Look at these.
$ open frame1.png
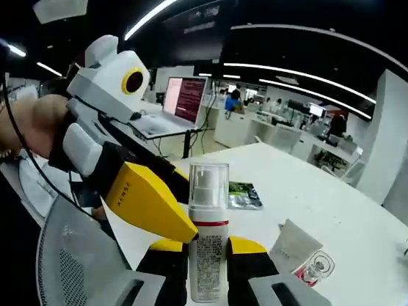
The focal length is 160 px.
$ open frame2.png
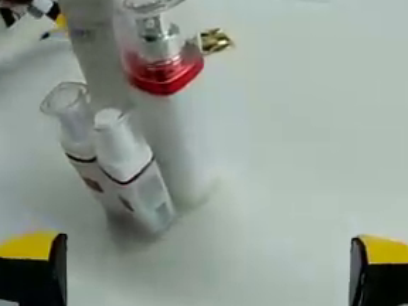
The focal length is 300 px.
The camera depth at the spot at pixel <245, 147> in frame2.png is two hundred seventy-nine millimetres.
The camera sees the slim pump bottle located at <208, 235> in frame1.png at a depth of ninety millimetres.
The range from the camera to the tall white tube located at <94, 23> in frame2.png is one hundred fifty-two millimetres.
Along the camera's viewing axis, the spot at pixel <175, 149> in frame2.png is one hundred eighty-eight millimetres out.
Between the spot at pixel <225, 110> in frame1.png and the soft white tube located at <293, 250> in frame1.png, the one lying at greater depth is the spot at pixel <225, 110> in frame1.png.
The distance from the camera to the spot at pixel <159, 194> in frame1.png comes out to seventy-four millimetres.
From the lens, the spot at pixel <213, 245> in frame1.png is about eighty-nine millimetres away.
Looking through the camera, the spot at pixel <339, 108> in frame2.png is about two hundred ninety-seven millimetres away.
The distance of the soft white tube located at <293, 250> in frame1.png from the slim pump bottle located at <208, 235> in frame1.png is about one hundred forty-one millimetres.
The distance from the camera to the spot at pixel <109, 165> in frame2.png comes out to one hundred sixty millimetres.
